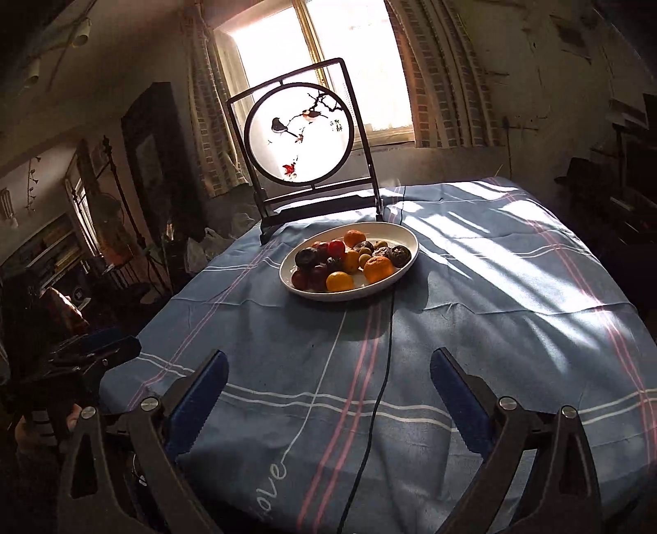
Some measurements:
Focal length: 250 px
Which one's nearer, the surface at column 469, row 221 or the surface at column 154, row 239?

The closer one is the surface at column 469, row 221.

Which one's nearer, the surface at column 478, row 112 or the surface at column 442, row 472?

The closer one is the surface at column 442, row 472.

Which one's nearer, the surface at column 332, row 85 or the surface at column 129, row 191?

The closer one is the surface at column 332, row 85.

